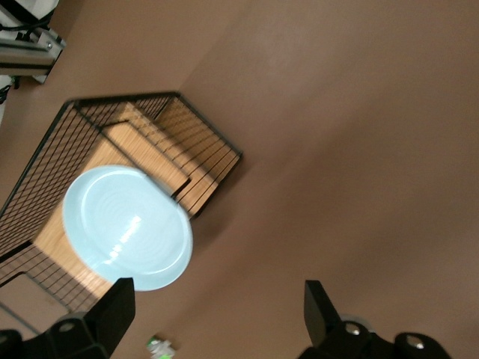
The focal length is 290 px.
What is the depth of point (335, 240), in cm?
51.9
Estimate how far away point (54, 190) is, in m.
0.480
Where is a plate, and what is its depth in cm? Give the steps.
Position in the image: (125, 227)
Edges: (74, 181), (178, 277)
Size in pixels = √((178 − 74)² + (277 − 181)²) = 142 px
Actual size ≈ 18.4 cm
Depth = focal length × actual size ÷ size in pixels = 290 × 18.4 ÷ 142 = 37.6 cm
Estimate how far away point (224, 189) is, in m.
0.527
